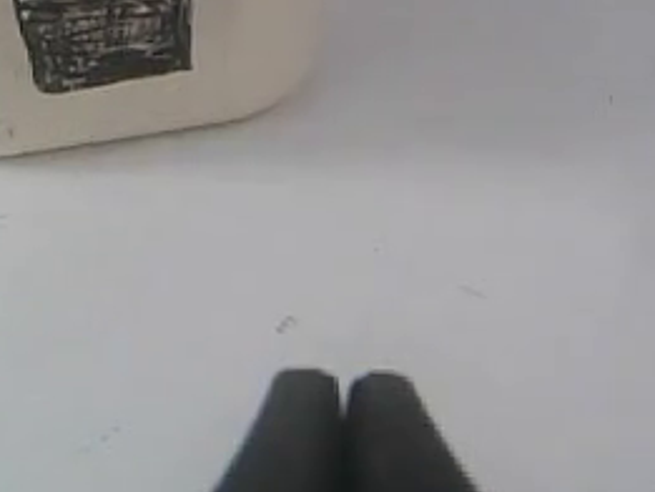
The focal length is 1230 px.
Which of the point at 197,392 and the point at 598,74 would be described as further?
the point at 598,74

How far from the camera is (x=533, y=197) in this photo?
388 millimetres

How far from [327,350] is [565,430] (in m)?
0.065

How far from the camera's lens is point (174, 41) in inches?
14.72

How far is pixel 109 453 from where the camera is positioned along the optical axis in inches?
12.09

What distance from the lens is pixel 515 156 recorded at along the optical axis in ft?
1.323

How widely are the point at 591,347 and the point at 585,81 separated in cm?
13.3

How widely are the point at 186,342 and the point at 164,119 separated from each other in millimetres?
96

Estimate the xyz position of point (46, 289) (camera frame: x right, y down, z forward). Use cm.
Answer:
(-7.8, 1.2, 34.9)

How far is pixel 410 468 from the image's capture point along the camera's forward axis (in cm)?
9.8

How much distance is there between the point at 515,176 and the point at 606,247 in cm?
4.1

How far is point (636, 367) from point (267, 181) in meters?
0.127

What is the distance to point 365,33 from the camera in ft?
1.503

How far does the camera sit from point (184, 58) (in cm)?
38.0

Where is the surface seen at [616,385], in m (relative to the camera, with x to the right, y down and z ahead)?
(0.075, 0.036, 0.327)

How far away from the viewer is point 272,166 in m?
0.394

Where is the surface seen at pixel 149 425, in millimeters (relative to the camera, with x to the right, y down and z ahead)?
(-44, 44, 314)

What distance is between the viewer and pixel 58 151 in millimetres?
400

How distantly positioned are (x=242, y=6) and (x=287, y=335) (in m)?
0.105

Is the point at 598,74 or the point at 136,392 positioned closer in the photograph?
the point at 136,392
